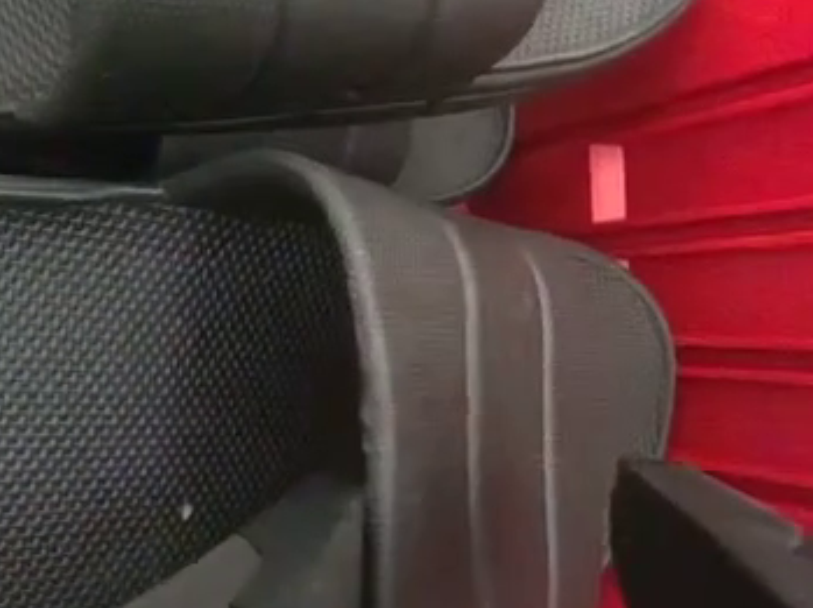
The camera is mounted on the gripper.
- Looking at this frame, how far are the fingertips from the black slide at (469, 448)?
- 0.005 m.
